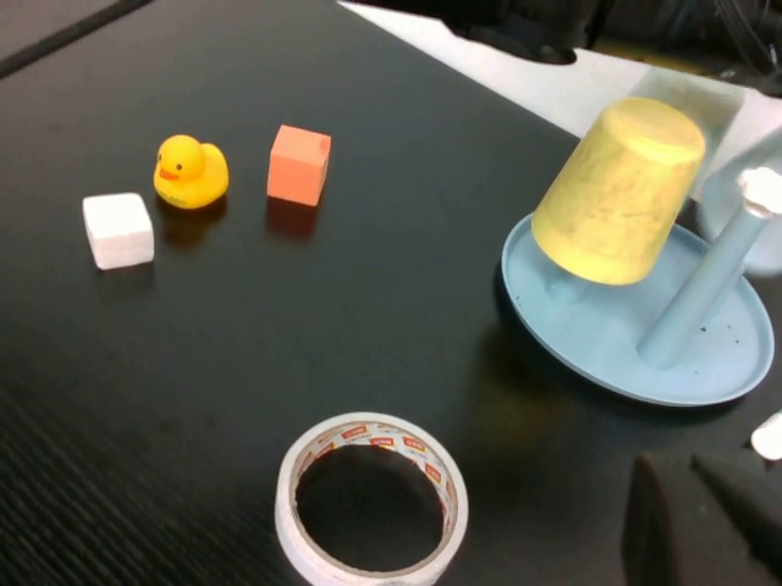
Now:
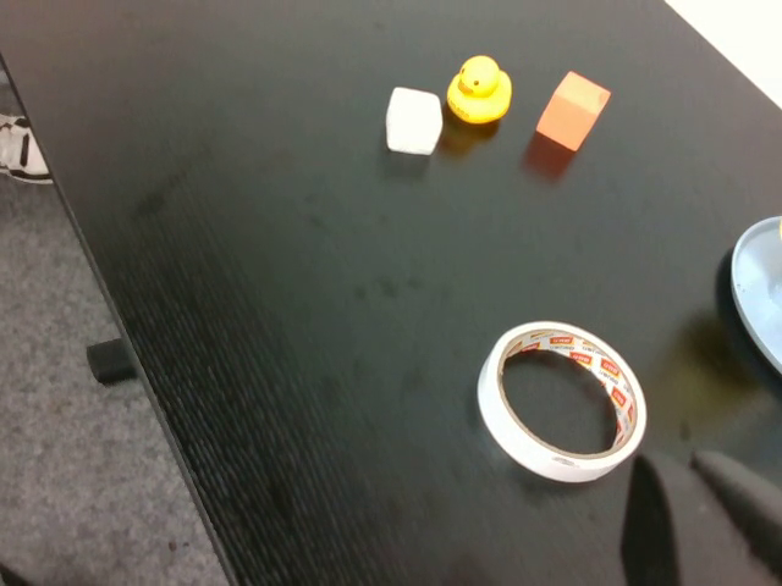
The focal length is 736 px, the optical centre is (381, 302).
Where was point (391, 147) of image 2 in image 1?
[101, 266]
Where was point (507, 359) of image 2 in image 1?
[301, 478]
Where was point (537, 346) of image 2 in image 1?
[331, 446]
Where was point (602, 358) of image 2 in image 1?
[403, 436]
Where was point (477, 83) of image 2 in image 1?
[180, 167]
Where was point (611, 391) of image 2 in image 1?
[424, 467]
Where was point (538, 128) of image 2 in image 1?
[269, 193]
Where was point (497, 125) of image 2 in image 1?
[224, 200]
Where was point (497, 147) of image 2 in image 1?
[232, 224]
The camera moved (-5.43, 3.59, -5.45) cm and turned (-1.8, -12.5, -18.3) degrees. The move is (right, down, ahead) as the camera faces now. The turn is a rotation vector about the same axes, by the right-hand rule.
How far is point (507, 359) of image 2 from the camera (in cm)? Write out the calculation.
Same point in image 1: (301, 478)
Lens distortion: small
With the camera's turn undone = (301, 478) rotated by (1.8, 12.5, 18.3) degrees = (412, 445)
Disparity in x = 412 - 507 = -95 px
Pixels from centre = 412 - 381 = 31 px
Depth = (focal length × move right - pixels from centre × move ahead) / disparity = (736 × (-5.43) - 31 × (-5.45)) / (-95) = (-3996.48 - (-168.95)) / (-95) = -3827.53 / (-95) = 40.3 cm
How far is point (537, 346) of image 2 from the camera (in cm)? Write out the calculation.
Same point in image 1: (331, 446)
Lens distortion: small
With the camera's turn undone = (331, 446) rotated by (1.8, 12.5, 18.3) degrees = (450, 425)
Disparity in x = 450 - 537 = -87 px
Pixels from centre = 450 - 381 = 69 px
Depth = (focal length × move right - pixels from centre × move ahead) / disparity = (736 × (-5.43) - 69 × (-5.45)) / (-87) = (-3996.48 - (-376.05)) / (-87) = -3620.43 / (-87) = 41.6 cm
